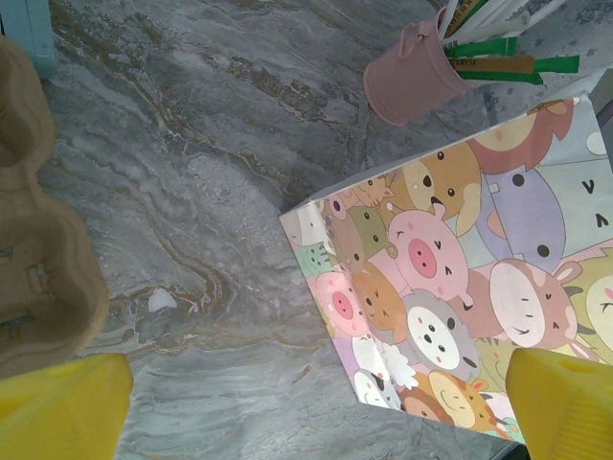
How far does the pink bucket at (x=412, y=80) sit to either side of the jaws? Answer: 11 centimeters right.
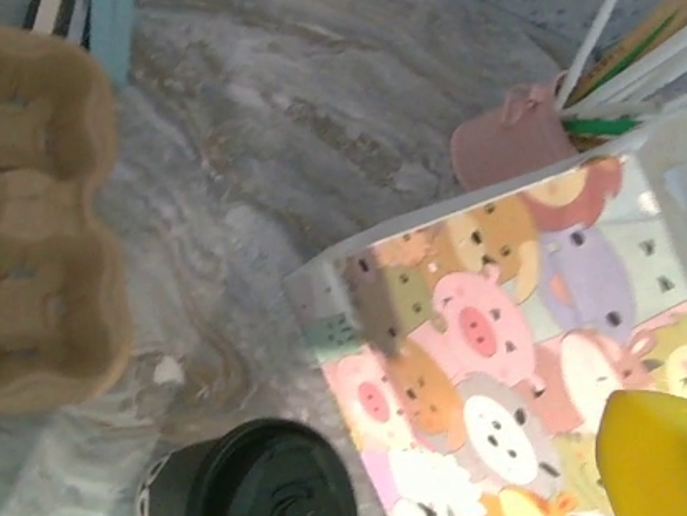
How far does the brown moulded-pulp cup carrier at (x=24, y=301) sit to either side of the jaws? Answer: 14 centimeters left.
